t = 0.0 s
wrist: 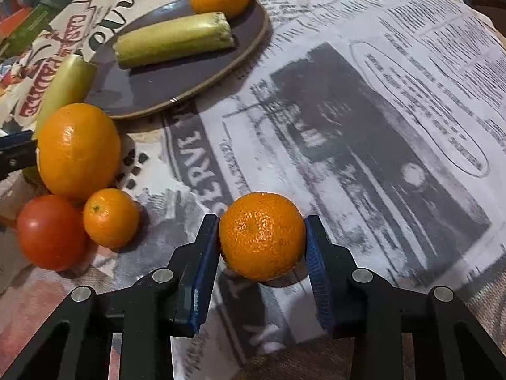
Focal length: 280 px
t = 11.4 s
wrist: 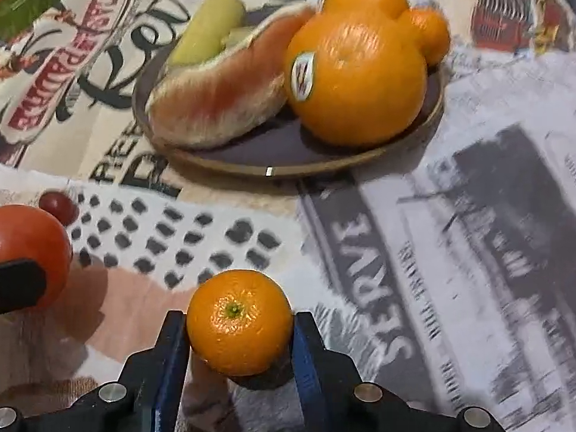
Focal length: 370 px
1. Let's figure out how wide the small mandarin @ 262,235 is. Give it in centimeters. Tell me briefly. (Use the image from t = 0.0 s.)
To grasp the small mandarin @ 262,235, the gripper must open about 3.4 cm.
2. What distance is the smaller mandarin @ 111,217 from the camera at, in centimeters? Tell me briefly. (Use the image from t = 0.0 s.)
Measured from the camera, the smaller mandarin @ 111,217 is 12.9 cm away.
